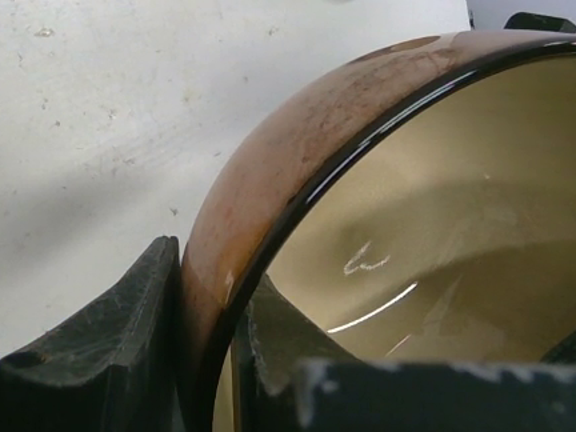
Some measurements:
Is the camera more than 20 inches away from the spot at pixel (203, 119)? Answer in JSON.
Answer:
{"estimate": false}
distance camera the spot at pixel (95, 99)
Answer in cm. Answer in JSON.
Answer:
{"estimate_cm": 29.8}
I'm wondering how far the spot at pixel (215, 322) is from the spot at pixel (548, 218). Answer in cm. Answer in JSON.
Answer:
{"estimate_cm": 11.2}
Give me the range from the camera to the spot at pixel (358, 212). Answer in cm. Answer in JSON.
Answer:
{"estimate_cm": 16.9}
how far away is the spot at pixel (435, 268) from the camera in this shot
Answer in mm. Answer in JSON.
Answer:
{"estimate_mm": 182}
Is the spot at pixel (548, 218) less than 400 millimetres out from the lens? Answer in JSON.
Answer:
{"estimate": true}
